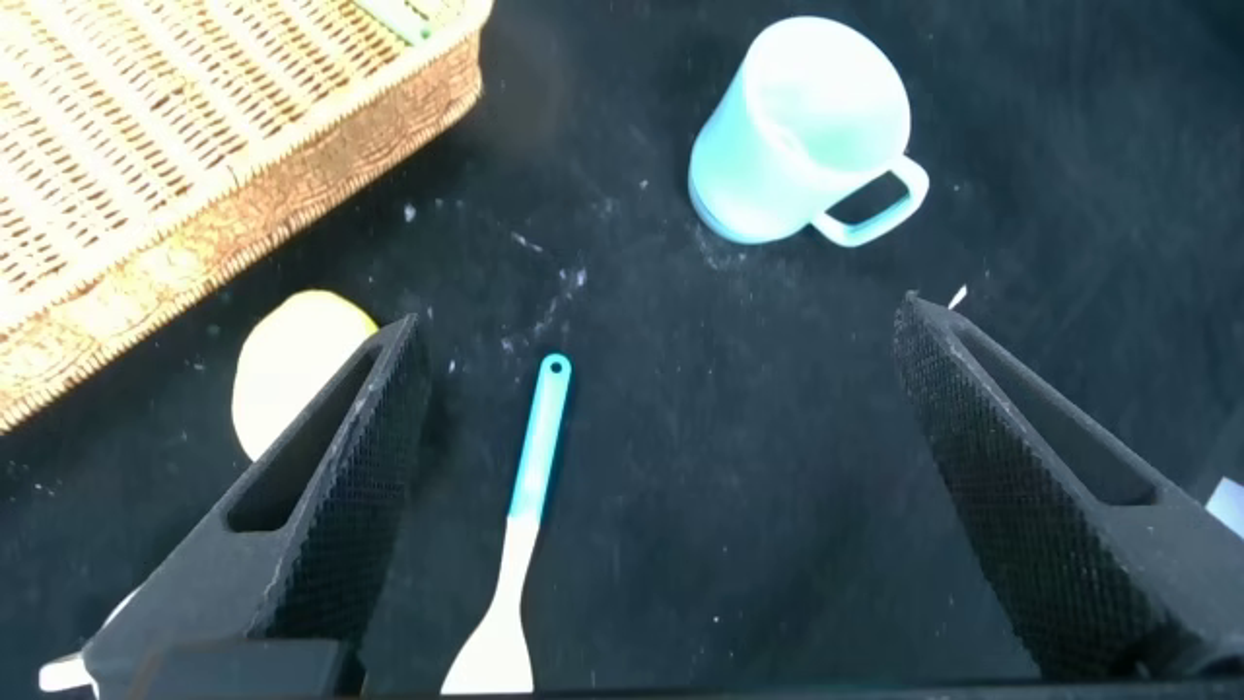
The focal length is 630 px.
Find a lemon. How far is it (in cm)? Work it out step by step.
Location: (308, 337)
Edge pixels: (233, 418), (342, 298)
Size in pixels = sqrt((342 - 233)^2 + (418 - 298)^2) = 162 px
Physical size ≈ 6.0 cm
Depth = focal length * physical size / size in pixels = 630 * 6.0 / 162 = 23.3 cm
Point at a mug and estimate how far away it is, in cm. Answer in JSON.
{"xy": [805, 133], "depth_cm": 32.2}
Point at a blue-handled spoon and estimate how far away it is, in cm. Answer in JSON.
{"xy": [490, 669], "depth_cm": 27.2}
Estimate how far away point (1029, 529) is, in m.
0.086
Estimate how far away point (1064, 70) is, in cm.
44.5
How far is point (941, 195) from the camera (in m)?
0.395
